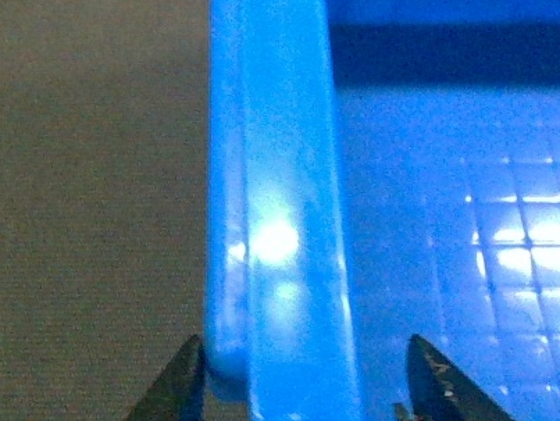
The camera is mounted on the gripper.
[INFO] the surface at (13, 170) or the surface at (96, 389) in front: the surface at (96, 389)
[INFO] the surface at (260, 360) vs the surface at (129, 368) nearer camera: the surface at (260, 360)
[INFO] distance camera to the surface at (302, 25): 9.4 cm
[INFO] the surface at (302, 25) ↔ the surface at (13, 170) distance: 22.0 cm
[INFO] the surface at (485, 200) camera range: 26.4 cm
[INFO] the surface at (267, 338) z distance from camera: 7.6 cm
